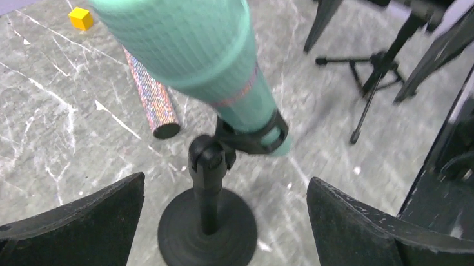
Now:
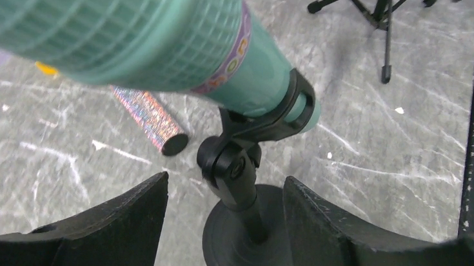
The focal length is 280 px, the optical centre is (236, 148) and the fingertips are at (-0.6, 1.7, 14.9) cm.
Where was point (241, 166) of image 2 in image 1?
[218, 162]
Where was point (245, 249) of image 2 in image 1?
[194, 235]
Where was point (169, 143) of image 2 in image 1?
[162, 127]
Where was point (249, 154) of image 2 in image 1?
[226, 156]
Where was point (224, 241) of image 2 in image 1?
[178, 223]
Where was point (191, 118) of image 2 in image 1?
[188, 113]
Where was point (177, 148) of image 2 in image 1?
[167, 134]
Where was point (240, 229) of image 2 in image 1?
[196, 217]
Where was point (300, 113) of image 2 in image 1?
[272, 142]
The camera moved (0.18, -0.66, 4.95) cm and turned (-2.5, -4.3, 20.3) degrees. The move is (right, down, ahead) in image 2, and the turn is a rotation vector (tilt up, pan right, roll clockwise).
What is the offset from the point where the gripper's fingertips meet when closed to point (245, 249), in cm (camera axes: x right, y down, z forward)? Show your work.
Match in image 1: (194, 235)
Lens distortion: small
Corrected for the turn = (194, 235) rotated by (2.5, 4.3, -20.3) degrees = (245, 227)
Parallax in y = 227 - 249 = -22 px
Pixels from centre = 227 - 148 = 79 px
Depth = (focal length * move down - pixels from centre * move ahead) / parallax = (280 * (-0.66) - 79 * 4.95) / (-22) = (-184.8 - 391.05) / (-22) = -575.85 / (-22) = 26.2 cm
Right of the camera = (x - centre x) * depth / focal length = (245 - 236) * 26.2 / 280 = 0.8 cm
Down from the camera = (y - centre y) * depth / focal length = (249 - 148) * 26.2 / 280 = 9.5 cm
From the fingertips = (right, down, depth) - fingertips = (0.8, 9.5, 26.2) - (-0.6, 1.7, 14.9) = (1.4, 7.8, 11.3) cm
Between the fingers? no
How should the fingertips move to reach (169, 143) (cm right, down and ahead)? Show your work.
Match in image 1: (162, 127)
Lens distortion: small
Corrected for the turn = (162, 127) rotated by (2.5, 4.3, -20.3) degrees = (179, 138)
Parallax in x = 179 - 169 = 10 px
Pixels from centre = 179 - 236 = -57 px
Depth = (focal length * move right - pixels from centre * move ahead) / parallax = (280 * 0.18 - (-57) * 4.95) / 10 = (50.4 - (-282.15)) / 10 = 332.55 / 10 = 33.3 cm
Right of the camera = (x - centre x) * depth / focal length = (169 - 236) * 33.3 / 280 = -8.0 cm
Down from the camera = (y - centre y) * depth / focal length = (143 - 148) * 33.3 / 280 = -0.6 cm
From the fingertips = (right, down, depth) - fingertips = (-8.0, -0.6, 33.3) - (-0.6, 1.7, 14.9) = (-7.4, -2.3, 18.4) cm
Between the fingers? no
